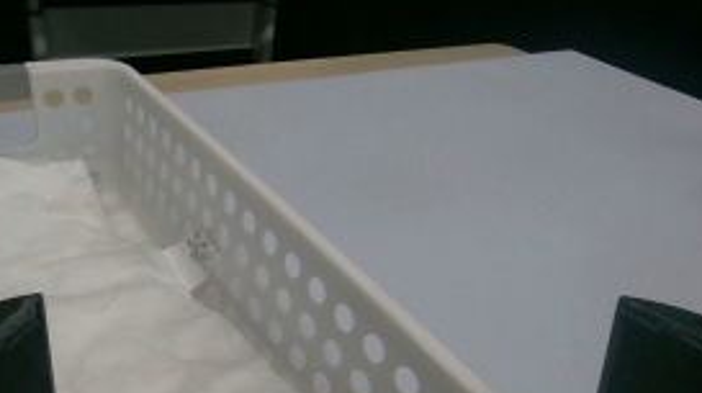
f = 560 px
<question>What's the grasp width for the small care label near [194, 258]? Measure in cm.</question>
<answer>1.9 cm.</answer>
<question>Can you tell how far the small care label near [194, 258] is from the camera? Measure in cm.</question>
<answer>24.1 cm.</answer>
